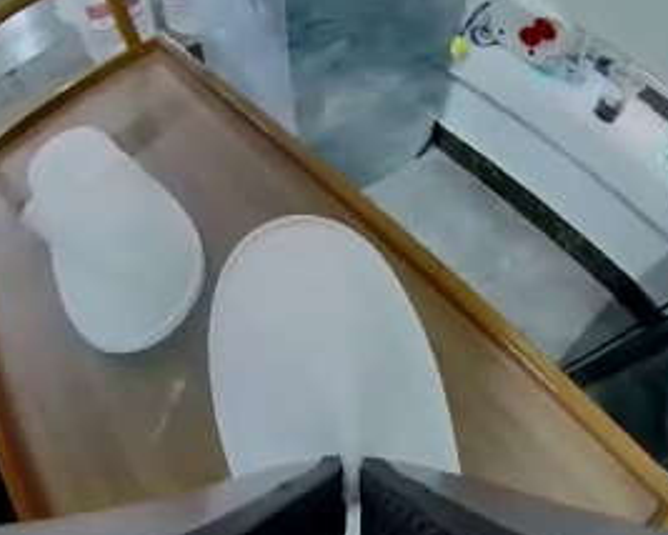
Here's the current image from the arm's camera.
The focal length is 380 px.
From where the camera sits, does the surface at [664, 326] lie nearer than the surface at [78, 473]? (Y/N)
N
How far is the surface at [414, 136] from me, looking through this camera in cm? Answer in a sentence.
The surface at [414, 136] sits 112.4cm from the camera.
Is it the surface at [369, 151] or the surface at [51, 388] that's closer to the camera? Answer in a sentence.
Of the surface at [51, 388] and the surface at [369, 151], the one nearer the lens is the surface at [51, 388].
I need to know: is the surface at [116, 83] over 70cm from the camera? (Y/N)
N
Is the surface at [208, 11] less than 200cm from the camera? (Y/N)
Y
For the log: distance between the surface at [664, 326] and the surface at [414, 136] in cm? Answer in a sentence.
The surface at [414, 136] lies at a distance from the surface at [664, 326] of about 87.3cm.
